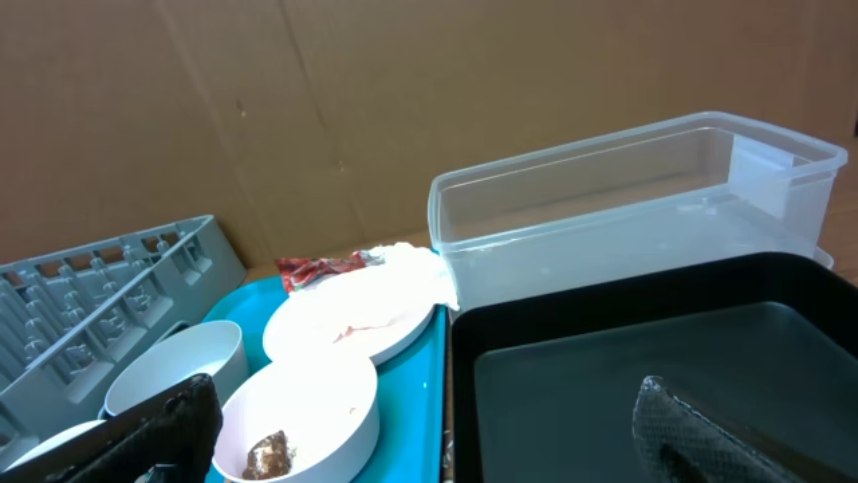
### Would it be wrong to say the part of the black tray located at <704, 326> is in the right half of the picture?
No.

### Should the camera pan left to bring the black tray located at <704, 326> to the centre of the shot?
No.

